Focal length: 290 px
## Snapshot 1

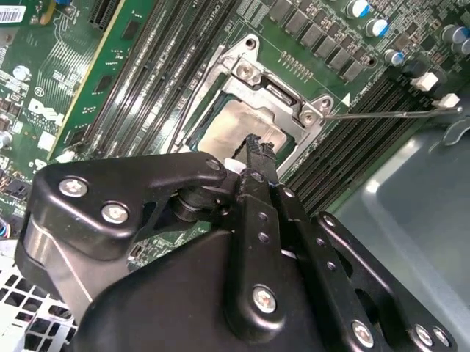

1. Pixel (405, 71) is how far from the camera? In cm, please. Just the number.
15.1
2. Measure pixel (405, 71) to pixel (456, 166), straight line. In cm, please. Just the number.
5.9
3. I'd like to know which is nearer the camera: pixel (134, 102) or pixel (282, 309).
pixel (282, 309)
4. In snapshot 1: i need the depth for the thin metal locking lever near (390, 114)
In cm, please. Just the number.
17.2
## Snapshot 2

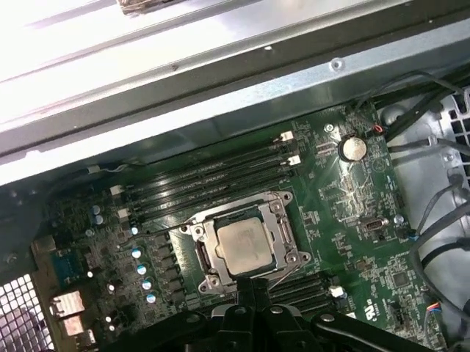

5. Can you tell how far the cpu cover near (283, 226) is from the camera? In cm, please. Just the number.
24.8
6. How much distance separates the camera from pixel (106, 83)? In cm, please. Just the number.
28.0
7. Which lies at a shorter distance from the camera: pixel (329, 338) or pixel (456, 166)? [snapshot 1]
pixel (329, 338)
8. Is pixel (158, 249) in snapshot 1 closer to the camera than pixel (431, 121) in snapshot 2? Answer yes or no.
yes
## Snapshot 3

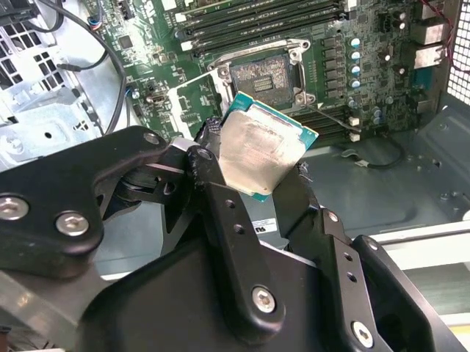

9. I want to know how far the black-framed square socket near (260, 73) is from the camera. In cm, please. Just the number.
29.3
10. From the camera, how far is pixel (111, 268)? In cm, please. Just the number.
26.4
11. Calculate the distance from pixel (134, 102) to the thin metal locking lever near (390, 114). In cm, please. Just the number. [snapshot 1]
14.9
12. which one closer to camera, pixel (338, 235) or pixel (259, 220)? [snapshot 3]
pixel (338, 235)
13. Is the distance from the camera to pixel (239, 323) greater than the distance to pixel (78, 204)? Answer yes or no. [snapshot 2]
no
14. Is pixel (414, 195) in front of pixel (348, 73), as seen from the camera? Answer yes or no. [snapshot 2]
no
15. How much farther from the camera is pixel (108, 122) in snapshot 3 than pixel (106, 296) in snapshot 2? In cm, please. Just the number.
8.6
